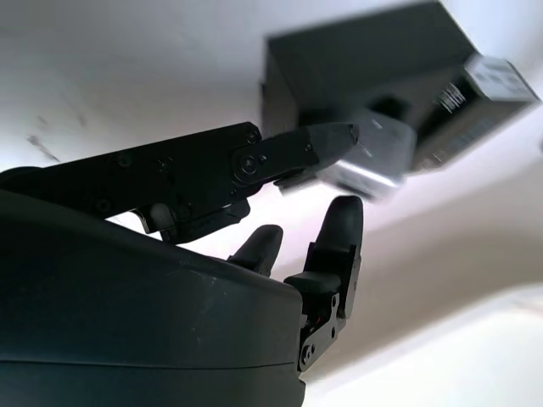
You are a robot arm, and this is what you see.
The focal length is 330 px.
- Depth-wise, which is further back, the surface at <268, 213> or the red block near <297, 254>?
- Not found.
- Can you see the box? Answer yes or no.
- Yes.
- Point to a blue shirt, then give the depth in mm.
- Blue shirt not found.
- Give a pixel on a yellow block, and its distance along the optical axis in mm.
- Not in this picture.
